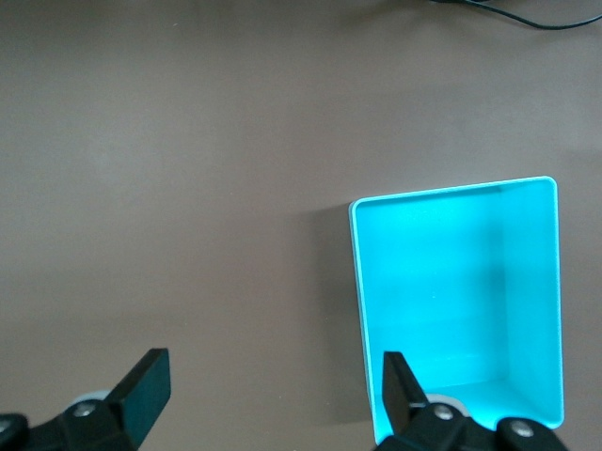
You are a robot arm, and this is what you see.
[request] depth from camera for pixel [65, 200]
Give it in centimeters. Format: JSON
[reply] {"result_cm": 51.1}
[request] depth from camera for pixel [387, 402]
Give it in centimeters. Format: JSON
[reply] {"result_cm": 13.9}
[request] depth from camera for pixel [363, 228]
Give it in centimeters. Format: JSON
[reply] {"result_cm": 52.5}
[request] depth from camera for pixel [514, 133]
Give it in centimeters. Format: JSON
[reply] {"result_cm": 51.1}
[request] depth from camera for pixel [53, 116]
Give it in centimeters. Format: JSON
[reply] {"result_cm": 49.6}
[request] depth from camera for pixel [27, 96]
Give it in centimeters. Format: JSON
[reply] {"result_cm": 49.3}
